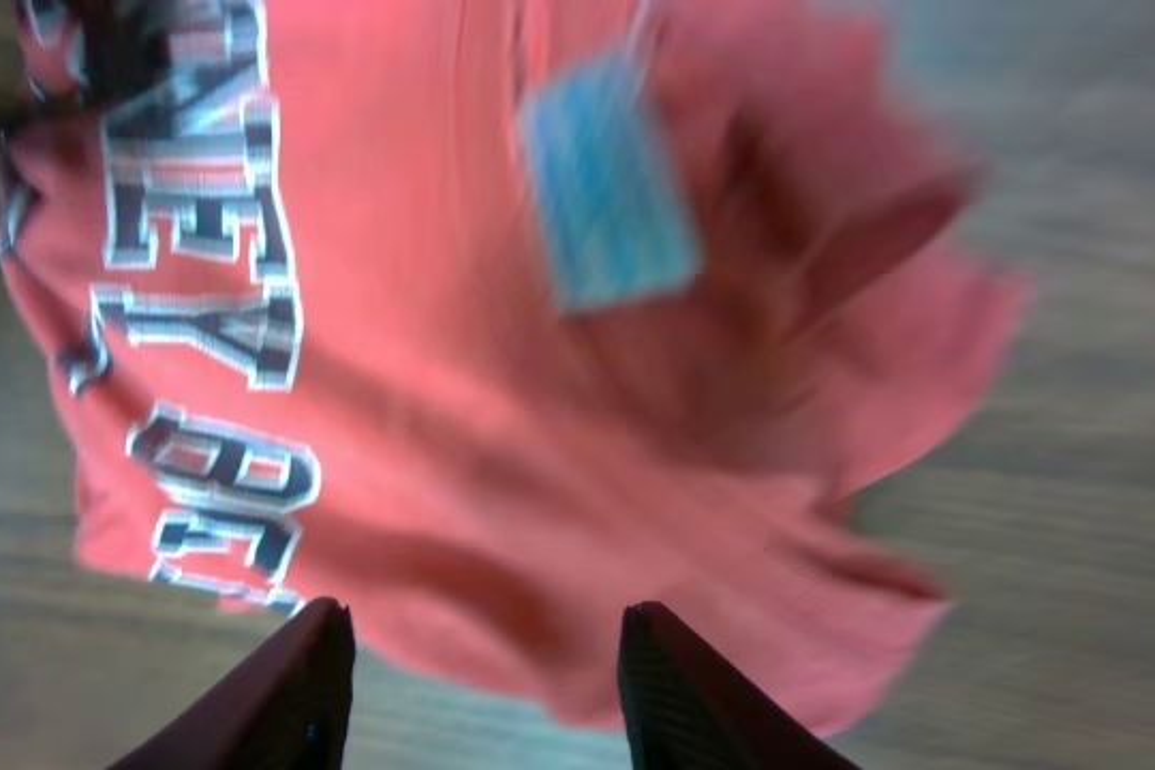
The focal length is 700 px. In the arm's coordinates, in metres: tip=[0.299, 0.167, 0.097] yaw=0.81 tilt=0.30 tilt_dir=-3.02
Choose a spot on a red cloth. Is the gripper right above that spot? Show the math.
Red cloth: at (582, 413)
Spot straight below the gripper: (566, 436)
Gap right in the picture: about 0.004 m
Gap up in the picture: about 0.006 m
Picture right, in the arm's axes = (cos(yaw), sin(yaw)) = (cos(0.81), sin(0.81)) = (0.689, 0.724)
Picture up, in the arm's axes = (-sin(yaw), cos(yaw)) = (-0.724, 0.689)
Move = gap right * picture right + gap up * picture up = 0.004 * (0.689, 0.724) + 0.006 * (-0.724, 0.689) = (-0.002, 0.007) m
Goal = tip + move = (0.299, 0.167) + (-0.002, 0.007) = (0.297, 0.174) m
Distance to move = sqrt((-0.002)^2 + 0.007^2) = 0.007 m
Lined up (within 0.02 m)? 0.007 < 0.02, so yes
